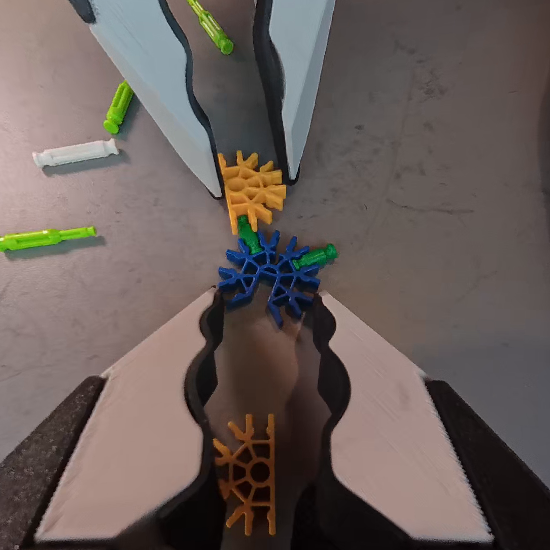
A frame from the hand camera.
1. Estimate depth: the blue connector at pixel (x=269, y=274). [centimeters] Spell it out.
Fifteen centimetres.
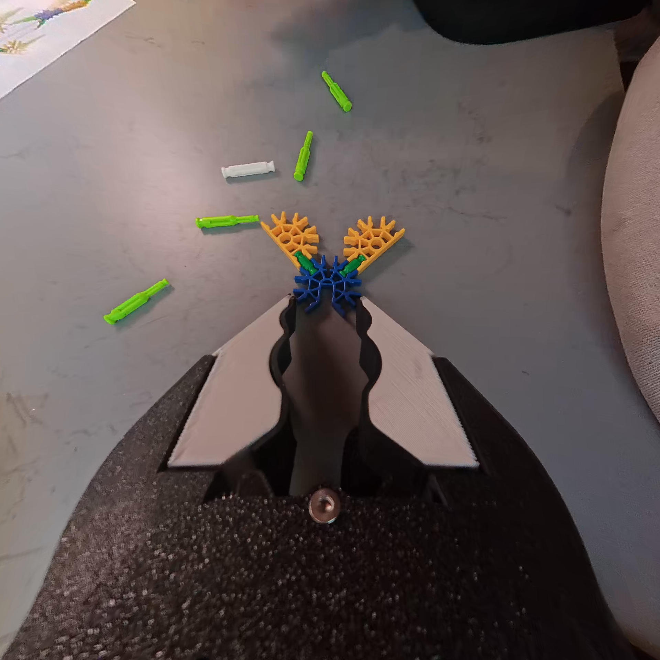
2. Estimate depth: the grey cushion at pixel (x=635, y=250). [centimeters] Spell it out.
Fourteen centimetres.
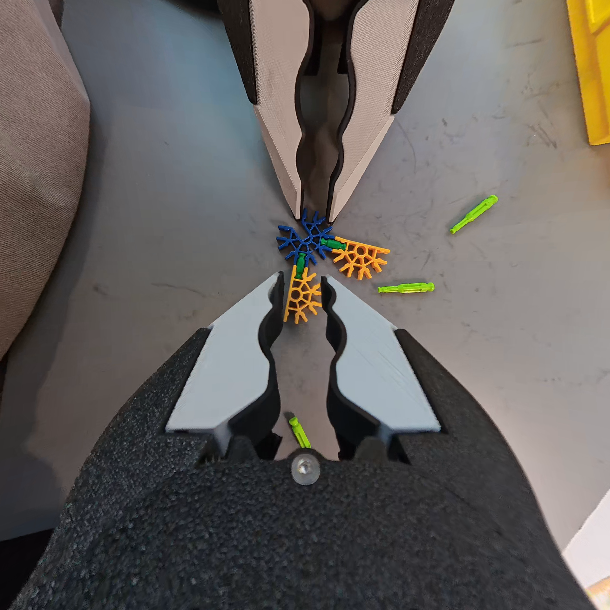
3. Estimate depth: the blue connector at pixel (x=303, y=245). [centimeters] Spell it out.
Seventeen centimetres.
